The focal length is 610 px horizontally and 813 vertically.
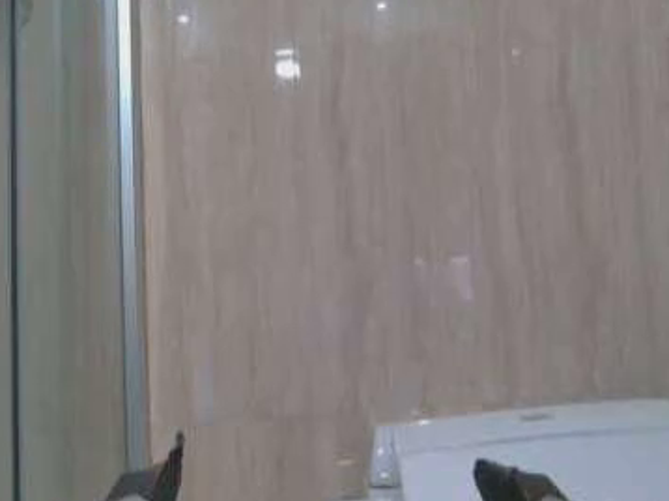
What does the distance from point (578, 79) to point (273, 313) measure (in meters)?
0.588

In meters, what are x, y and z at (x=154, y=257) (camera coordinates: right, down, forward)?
(-0.296, 0.009, 0.978)

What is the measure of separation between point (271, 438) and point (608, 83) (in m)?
0.713

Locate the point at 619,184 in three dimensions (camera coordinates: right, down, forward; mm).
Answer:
(470, -81, 1021)

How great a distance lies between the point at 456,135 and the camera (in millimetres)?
1021

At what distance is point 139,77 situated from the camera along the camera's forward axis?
96.5cm

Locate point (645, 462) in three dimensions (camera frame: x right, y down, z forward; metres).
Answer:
(0.351, 0.180, 0.687)

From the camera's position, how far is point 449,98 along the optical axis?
102.8cm

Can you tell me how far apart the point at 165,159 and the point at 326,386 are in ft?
1.261

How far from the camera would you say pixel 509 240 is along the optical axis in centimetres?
100.4

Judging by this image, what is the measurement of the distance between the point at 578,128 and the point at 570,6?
15.9 cm

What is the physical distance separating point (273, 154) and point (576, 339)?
542mm

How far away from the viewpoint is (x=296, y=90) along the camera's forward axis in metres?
1.018

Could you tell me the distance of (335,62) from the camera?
102.6 cm

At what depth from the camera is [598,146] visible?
102.7 centimetres

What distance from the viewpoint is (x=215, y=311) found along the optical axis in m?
0.973

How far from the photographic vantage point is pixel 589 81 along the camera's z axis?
3.409 ft

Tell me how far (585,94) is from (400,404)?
49.8 cm
